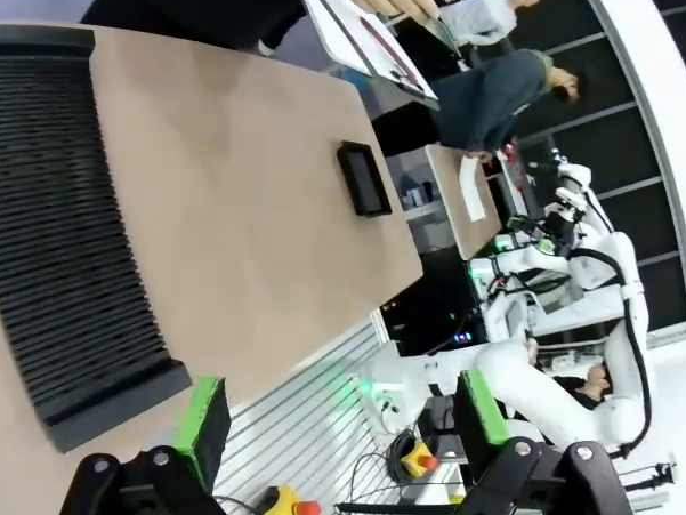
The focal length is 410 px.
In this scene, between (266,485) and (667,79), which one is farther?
(667,79)

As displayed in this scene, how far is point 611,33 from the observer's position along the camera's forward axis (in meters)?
3.279

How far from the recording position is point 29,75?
1.172ft

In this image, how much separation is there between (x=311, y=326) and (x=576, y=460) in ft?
2.098

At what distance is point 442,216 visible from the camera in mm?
2064

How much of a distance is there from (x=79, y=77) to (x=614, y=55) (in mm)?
4821

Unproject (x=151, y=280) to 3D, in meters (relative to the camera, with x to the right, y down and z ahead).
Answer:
(-0.240, 0.028, 0.480)

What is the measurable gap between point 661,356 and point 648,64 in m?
3.139

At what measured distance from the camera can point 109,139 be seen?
1.546 ft

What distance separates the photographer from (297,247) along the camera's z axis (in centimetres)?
74.1

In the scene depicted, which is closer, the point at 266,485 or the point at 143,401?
the point at 143,401

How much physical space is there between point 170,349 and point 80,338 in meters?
0.131

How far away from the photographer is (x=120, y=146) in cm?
48.4

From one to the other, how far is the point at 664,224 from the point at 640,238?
343 millimetres

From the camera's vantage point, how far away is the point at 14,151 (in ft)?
1.107

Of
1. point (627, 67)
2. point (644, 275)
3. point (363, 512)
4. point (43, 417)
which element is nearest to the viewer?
point (43, 417)

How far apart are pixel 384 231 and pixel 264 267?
1.470 feet

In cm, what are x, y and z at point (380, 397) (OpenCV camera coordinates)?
(9.6, 35.6, 100.8)

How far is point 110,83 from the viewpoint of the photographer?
1.594 ft

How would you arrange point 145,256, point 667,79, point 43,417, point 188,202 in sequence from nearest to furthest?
1. point 43,417
2. point 145,256
3. point 188,202
4. point 667,79

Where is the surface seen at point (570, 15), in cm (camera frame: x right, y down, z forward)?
(245.1, -263.7, 346.2)

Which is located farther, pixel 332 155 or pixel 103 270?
pixel 332 155

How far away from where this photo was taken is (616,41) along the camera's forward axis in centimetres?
326.0
